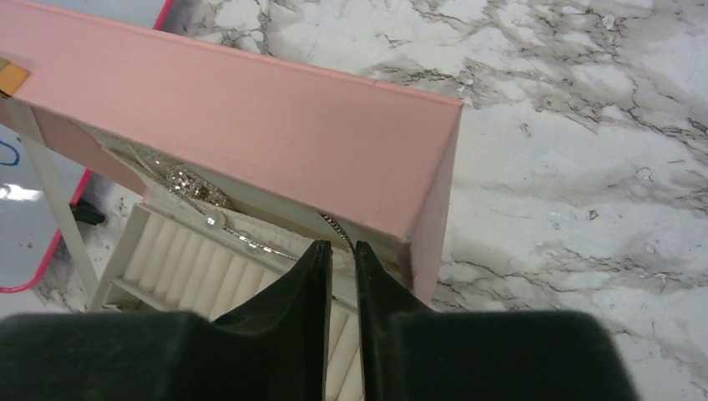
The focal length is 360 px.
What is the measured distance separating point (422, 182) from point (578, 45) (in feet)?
0.881

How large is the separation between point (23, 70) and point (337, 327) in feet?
0.637

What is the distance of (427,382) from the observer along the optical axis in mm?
30

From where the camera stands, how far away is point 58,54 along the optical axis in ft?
0.424

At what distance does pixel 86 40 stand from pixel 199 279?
0.591 feet

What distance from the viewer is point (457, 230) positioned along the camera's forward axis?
0.935ft

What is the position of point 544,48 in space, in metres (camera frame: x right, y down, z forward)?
(0.151, -0.123, 0.287)

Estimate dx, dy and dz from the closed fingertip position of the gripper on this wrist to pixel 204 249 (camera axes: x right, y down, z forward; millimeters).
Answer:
(-108, 16, 120)

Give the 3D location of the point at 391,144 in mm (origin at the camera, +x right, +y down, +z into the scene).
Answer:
(10, -16, 100)

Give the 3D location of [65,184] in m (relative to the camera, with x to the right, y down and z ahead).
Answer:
(-0.296, -0.019, 0.364)

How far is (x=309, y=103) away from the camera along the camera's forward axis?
107mm

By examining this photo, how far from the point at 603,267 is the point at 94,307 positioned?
0.379 m

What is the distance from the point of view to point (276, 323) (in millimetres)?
66

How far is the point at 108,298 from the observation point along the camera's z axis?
0.278m

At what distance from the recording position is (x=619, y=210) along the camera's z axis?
0.256 m

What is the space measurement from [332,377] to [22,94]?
0.671 feet

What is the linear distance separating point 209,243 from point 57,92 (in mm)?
159

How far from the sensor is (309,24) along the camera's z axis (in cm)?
35.3

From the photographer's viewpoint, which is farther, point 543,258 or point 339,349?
point 543,258

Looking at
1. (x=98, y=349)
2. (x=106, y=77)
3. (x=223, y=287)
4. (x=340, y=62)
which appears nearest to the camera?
(x=98, y=349)

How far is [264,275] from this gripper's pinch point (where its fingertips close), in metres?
0.122

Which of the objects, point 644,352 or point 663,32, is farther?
point 663,32

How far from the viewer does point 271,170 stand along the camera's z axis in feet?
0.340

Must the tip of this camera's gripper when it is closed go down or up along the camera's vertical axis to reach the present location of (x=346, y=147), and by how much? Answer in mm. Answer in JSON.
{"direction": "up", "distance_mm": 34}

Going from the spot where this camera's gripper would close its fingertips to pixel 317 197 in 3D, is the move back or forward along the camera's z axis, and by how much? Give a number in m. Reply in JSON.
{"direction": "back", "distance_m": 0.050}

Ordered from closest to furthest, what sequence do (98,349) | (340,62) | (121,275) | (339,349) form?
(98,349) → (339,349) → (121,275) → (340,62)
